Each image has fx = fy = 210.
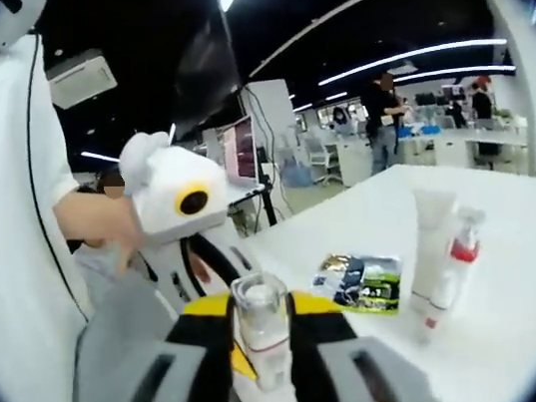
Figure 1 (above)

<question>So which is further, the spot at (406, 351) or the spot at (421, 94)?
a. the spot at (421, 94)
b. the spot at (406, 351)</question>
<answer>a.</answer>
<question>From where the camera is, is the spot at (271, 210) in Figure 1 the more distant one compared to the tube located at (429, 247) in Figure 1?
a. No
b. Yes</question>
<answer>b.</answer>
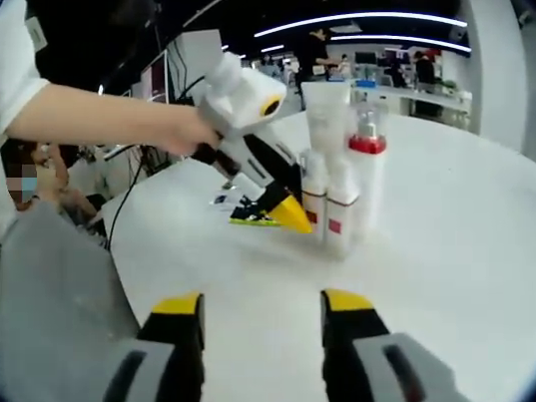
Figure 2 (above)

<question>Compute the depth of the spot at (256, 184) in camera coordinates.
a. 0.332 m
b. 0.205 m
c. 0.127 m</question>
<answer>b.</answer>
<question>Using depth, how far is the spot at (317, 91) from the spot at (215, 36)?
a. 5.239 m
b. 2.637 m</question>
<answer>a.</answer>
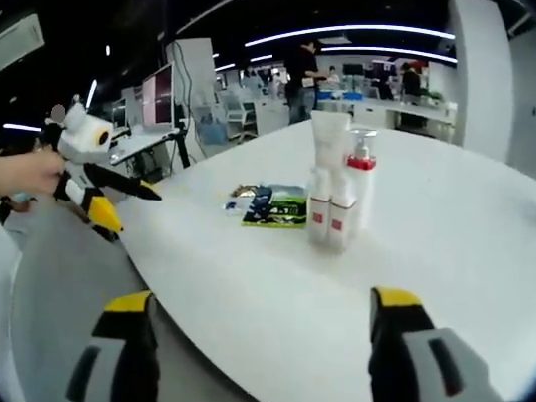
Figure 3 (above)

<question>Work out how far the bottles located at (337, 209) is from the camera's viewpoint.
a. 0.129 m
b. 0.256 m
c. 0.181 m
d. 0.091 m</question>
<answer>b.</answer>
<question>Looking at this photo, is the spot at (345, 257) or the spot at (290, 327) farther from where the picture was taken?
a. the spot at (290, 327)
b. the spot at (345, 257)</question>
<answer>b.</answer>
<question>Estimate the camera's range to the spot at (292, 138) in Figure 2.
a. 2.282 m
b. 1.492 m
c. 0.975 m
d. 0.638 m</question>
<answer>d.</answer>
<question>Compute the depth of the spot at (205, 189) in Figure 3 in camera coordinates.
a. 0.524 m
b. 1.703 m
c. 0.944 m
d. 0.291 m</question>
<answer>a.</answer>
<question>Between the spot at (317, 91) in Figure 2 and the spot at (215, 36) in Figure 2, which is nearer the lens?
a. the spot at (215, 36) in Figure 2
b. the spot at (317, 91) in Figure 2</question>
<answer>b.</answer>
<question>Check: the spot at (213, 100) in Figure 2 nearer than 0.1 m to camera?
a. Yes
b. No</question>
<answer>b.</answer>
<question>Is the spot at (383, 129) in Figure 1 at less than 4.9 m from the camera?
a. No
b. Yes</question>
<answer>b.</answer>
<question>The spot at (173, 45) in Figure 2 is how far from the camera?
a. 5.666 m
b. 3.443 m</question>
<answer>b.</answer>
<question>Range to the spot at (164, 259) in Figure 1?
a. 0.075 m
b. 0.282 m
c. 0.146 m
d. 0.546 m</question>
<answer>c.</answer>
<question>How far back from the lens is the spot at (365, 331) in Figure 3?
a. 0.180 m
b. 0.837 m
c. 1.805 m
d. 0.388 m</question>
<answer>a.</answer>
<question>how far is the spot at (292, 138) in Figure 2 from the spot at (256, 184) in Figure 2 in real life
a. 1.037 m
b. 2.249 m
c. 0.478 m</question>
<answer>c.</answer>
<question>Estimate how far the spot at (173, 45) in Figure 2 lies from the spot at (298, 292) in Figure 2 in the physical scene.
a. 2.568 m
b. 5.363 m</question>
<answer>b.</answer>
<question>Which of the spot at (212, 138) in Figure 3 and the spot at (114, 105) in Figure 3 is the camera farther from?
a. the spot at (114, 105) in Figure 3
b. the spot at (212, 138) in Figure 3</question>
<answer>b.</answer>
